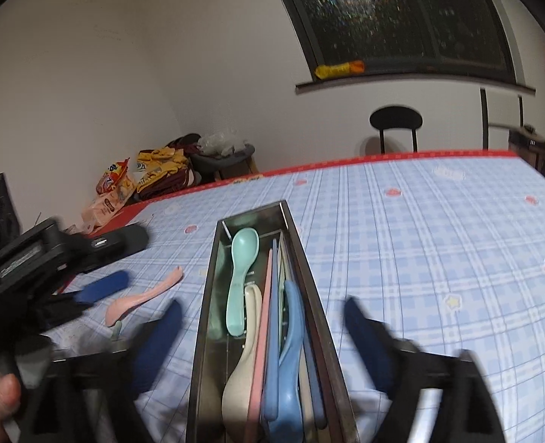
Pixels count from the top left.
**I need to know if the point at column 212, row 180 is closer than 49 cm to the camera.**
No

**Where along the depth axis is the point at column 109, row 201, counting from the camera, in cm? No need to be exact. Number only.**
73

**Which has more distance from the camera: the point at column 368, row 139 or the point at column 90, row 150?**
point at column 368, row 139

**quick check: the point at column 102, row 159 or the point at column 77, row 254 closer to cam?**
point at column 77, row 254

